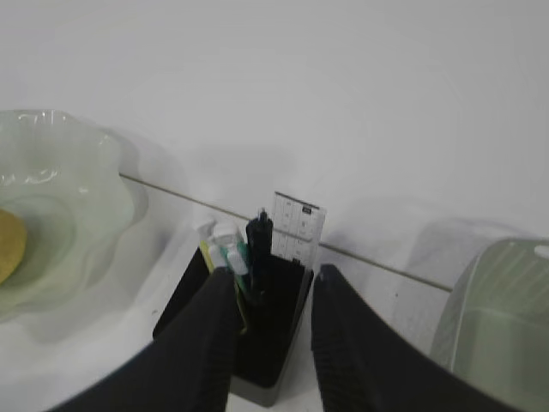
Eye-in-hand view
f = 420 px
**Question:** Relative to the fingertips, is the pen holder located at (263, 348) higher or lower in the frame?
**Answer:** In the frame, the pen holder located at (263, 348) appears lower than the fingertips.

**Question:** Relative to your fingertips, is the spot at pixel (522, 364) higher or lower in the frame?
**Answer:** The spot at pixel (522, 364) is lower in the frame.

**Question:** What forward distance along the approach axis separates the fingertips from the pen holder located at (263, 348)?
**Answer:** Something like 14.5cm.

